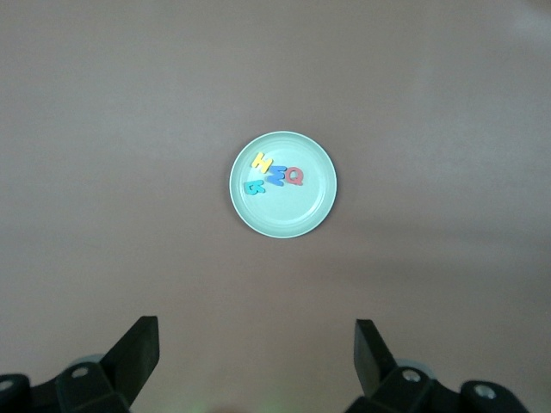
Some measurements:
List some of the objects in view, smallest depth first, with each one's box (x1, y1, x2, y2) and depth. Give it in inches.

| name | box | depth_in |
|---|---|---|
| yellow letter | [251, 152, 273, 174] | 25.1 |
| blue letter | [267, 165, 287, 187] | 25.2 |
| red letter | [285, 167, 304, 185] | 25.2 |
| turquoise plate | [229, 132, 337, 238] | 25.3 |

